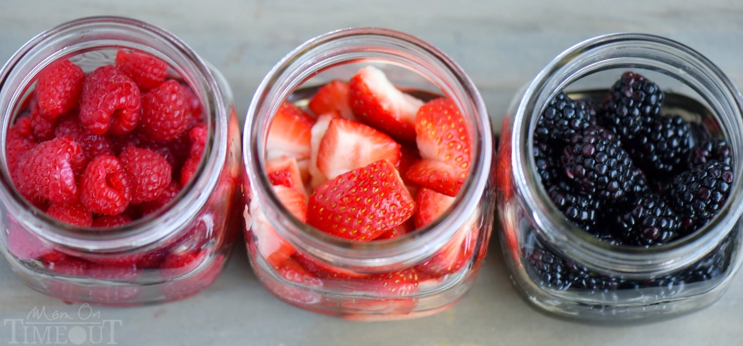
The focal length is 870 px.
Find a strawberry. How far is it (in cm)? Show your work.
Location: (361, 203)
Opposite edges: (307, 215), (408, 192)
Span in pixels = sqrt((408 - 307)**2 + (215 - 192)**2) = 104 px
Physical span ~ 3.2 cm
Distance = focal length * physical span / span in pixels = 870 * 3.2 / 104 = 26.8 cm
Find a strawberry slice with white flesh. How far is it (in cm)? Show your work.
Location: (353, 148)
Opposite edges: (317, 151), (399, 144)
Span in pixels = sqrt((399 - 317)**2 + (151 - 144)**2) = 82 px
Physical span ~ 2.7 cm
Distance = focal length * physical span / span in pixels = 870 * 2.7 / 82 = 28.6 cm
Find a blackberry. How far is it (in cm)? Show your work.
Location: (599, 164)
Opposite edges: (573, 136), (625, 194)
Span in pixels = sqrt((625 - 573)**2 + (194 - 136)**2) = 78 px
Physical span ~ 2.5 cm
Distance = focal length * physical span / span in pixels = 870 * 2.5 / 78 = 27.9 cm
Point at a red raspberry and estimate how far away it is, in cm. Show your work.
Location: (50, 171)
Opposite edges: (19, 191), (81, 150)
Span in pixels = sqrt((81 - 19)**2 + (191 - 150)**2) = 74 px
Physical span ~ 2.3 cm
Distance = focal length * physical span / span in pixels = 870 * 2.3 / 74 = 27.0 cm
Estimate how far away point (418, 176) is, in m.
0.29
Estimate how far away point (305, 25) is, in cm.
35.4
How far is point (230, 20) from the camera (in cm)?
35.4
